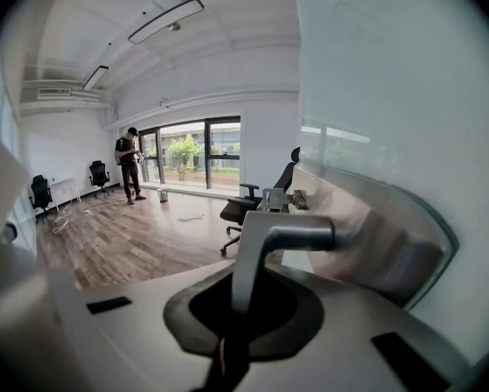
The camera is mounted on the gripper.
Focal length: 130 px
Camera-to-point (139, 132) range? Measure in m. Digits only. 3.32
How far away from the viewer does point (205, 164) sit? Measure in m. Digits only. 3.12
How much greater is the camera distance to point (140, 171) than to point (177, 227)? Measure in m. Digits only. 1.88
Camera-to-point (244, 102) range? Measure in m. Digits only. 2.20
